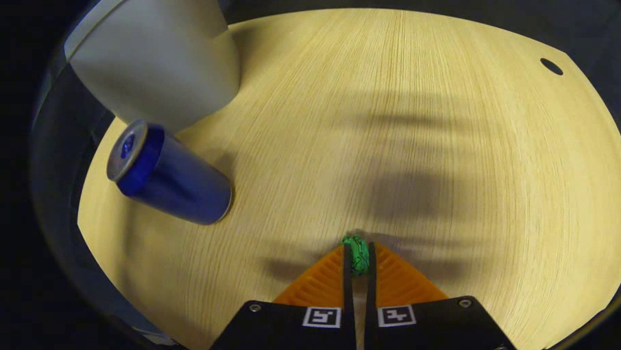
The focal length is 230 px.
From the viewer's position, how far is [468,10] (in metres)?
0.167

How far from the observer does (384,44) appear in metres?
0.214

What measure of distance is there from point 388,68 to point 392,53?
0.109ft

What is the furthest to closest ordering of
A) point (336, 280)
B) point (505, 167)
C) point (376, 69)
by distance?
1. point (376, 69)
2. point (505, 167)
3. point (336, 280)

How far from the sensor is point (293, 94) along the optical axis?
0.720ft

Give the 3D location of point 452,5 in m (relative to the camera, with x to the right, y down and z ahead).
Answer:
(0.188, -0.277, 0.173)

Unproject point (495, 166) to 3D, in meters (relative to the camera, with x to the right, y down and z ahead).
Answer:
(0.152, -0.005, 0.136)

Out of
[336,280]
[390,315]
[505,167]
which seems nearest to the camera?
[390,315]

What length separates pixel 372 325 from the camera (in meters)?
0.056

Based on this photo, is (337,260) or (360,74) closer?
(337,260)

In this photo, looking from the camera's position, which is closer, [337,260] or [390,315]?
[390,315]

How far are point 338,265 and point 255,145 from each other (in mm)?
147

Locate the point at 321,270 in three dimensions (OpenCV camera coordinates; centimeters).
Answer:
(0.4, 5.8, 10.9)

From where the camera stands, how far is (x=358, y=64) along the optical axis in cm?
21.1

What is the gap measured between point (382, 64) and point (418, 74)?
0.042 metres

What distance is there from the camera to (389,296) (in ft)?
0.257

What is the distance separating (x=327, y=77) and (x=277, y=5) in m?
0.256

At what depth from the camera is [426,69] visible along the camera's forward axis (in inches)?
7.28

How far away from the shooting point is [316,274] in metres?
0.105

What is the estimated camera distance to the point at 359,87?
0.653 feet

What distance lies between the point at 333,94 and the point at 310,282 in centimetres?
18.6

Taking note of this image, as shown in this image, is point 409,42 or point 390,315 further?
point 409,42

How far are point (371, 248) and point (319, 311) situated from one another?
0.217 feet
